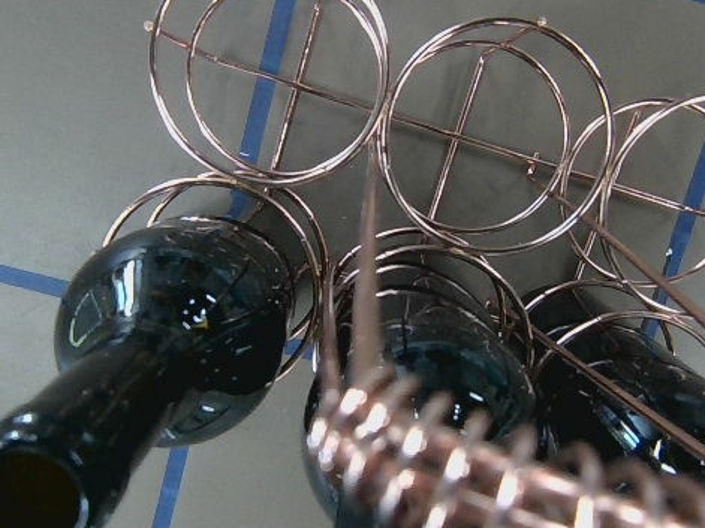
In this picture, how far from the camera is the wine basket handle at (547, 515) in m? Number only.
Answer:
0.112
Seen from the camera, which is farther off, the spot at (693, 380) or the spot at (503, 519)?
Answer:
spot at (693, 380)
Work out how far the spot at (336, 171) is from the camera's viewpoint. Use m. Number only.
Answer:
0.367
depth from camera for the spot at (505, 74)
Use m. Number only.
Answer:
0.356
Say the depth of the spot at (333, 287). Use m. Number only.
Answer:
0.332
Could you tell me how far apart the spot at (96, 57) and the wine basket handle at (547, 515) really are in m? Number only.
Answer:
0.333
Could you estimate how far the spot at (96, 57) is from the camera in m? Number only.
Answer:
0.363
